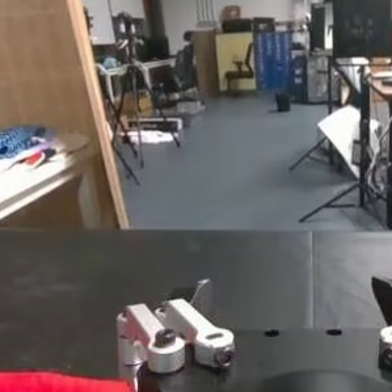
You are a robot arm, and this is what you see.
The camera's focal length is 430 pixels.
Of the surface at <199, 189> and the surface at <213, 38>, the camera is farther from the surface at <213, 38>.
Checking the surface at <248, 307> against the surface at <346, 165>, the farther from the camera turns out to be the surface at <346, 165>.
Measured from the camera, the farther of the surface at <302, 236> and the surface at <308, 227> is the surface at <308, 227>.
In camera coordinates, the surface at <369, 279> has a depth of 48 cm.
